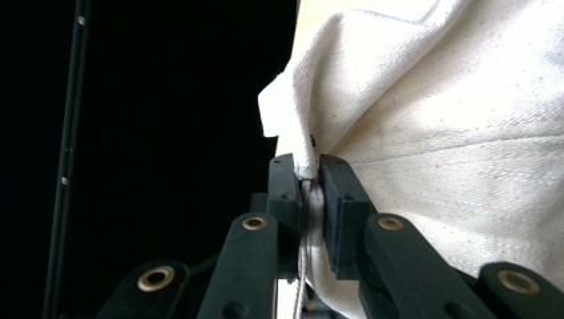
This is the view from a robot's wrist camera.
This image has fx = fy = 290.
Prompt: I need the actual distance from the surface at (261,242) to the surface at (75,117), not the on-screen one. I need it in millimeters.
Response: Roughly 1136 millimeters.

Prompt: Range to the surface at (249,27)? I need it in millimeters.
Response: Roughly 1132 millimeters.

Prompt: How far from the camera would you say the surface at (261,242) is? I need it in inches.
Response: Roughly 2.7 inches.

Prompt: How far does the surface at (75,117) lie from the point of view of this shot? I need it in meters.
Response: Roughly 0.960 meters.

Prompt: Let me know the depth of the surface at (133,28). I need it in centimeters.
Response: Roughly 99.0 centimeters.

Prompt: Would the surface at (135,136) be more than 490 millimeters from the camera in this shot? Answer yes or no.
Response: Yes.

